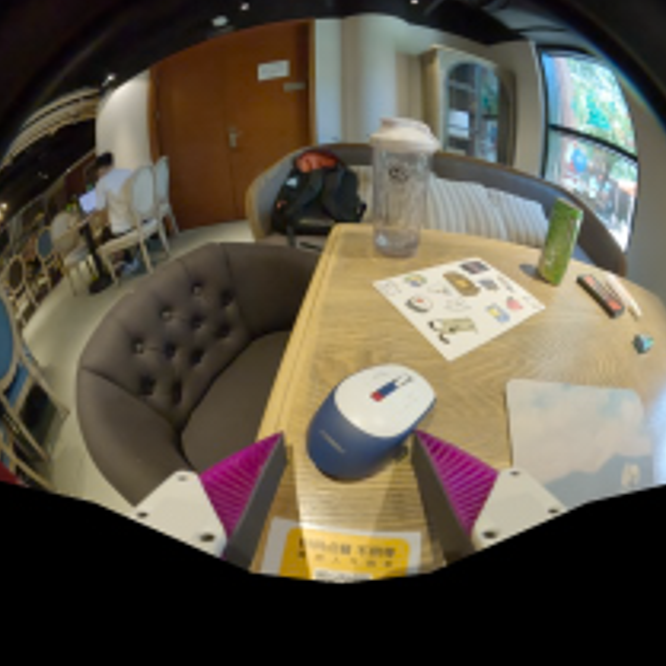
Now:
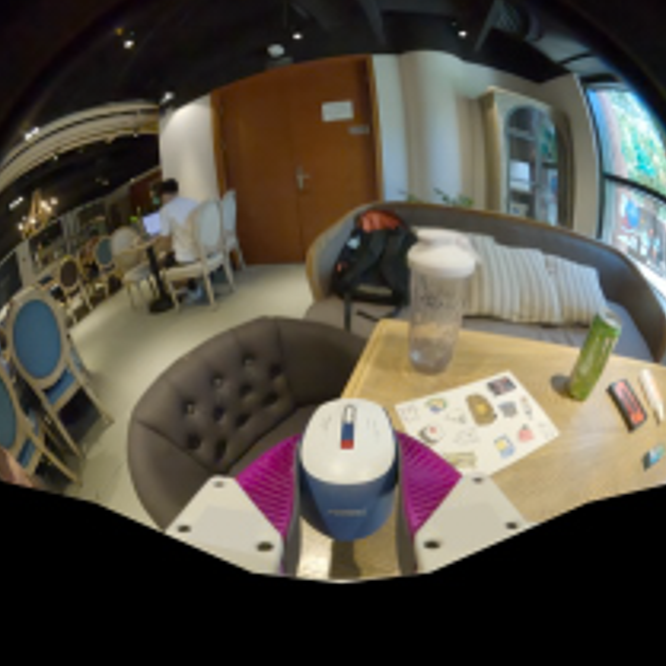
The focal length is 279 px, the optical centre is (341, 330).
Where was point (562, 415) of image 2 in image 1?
[542, 294]
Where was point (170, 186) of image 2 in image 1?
[105, 159]
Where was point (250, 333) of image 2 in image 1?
[196, 259]
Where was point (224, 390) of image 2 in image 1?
[174, 323]
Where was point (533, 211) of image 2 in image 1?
[471, 155]
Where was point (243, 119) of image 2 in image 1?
[178, 87]
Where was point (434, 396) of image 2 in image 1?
[411, 274]
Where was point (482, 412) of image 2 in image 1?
[464, 286]
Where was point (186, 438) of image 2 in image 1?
[138, 380]
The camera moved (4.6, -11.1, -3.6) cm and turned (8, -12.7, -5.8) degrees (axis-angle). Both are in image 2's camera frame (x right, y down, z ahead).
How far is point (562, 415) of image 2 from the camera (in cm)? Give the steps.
In image 1: (542, 294)
Lens distortion: too large to triangulate
Depth by eye ≈ 31.3 cm
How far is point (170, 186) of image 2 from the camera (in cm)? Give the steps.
In image 1: (105, 159)
Lens distortion: too large to triangulate
Depth by eye ≈ 197.6 cm
